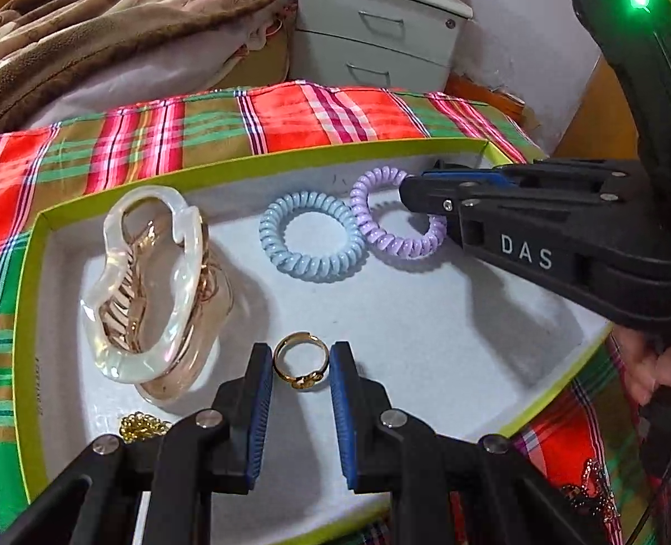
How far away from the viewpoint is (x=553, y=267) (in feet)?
0.265

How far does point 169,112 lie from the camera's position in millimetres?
213

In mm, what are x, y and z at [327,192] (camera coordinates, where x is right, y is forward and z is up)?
(-4, 186, 44)

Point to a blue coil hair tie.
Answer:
[313, 244]

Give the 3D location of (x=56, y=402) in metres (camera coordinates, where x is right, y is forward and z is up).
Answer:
(-0.105, 0.092, -0.052)

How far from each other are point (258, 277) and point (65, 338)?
0.308 ft

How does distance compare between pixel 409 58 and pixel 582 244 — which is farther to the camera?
pixel 409 58

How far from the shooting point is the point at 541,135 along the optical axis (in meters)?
1.124

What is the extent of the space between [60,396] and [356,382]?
11.4 centimetres

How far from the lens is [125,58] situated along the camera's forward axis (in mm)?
320

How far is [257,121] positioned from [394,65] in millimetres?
653

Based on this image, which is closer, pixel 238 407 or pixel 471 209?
pixel 238 407

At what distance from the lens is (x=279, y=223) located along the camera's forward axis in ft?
0.549

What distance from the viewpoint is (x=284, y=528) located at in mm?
94

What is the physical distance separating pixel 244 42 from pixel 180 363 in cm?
72.4

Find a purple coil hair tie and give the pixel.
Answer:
[396,244]

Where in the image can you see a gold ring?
(302, 367)

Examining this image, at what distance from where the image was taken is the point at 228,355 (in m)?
0.128

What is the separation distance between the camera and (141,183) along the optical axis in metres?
0.133

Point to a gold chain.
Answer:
(143,426)
